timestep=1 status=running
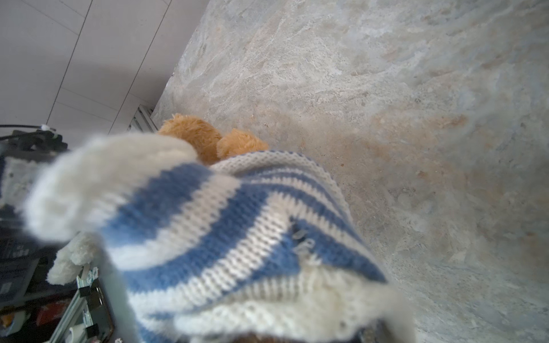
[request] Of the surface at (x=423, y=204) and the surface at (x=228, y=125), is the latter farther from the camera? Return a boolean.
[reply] true
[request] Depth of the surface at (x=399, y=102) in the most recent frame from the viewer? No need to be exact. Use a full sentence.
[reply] The surface at (x=399, y=102) in the most recent frame sits about 24 cm away.
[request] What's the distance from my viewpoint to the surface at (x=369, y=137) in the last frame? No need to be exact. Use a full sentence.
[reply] The surface at (x=369, y=137) in the last frame sits about 25 cm away.
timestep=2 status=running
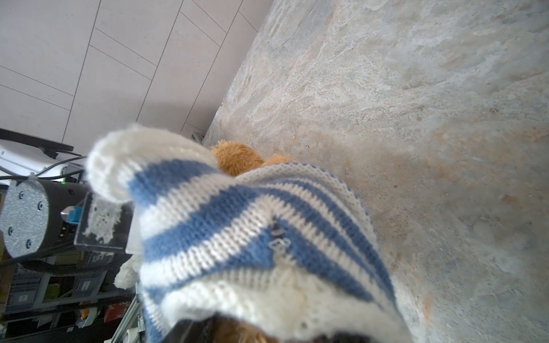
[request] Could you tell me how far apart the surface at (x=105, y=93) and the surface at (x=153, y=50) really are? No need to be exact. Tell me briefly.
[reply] About 16 cm apart.
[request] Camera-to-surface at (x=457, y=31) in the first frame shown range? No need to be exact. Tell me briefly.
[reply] That's 22 cm.
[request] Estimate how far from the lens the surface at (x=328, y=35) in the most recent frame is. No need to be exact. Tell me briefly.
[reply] Roughly 35 cm.
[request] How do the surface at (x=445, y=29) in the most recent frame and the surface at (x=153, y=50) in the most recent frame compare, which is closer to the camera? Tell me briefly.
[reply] That's the surface at (x=445, y=29) in the most recent frame.
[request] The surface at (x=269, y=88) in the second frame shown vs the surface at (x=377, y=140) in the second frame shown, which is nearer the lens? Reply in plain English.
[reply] Going with the surface at (x=377, y=140) in the second frame shown.
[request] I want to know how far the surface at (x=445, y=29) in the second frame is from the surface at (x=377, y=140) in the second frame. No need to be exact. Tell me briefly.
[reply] Around 14 cm, point to point.
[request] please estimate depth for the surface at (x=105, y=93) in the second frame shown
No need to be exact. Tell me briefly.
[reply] That's 50 cm.
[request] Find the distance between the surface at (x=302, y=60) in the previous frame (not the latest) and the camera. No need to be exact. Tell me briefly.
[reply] It's roughly 32 cm from the lens.
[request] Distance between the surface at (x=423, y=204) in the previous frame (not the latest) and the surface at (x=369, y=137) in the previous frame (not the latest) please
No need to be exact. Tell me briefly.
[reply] Looks like 10 cm.
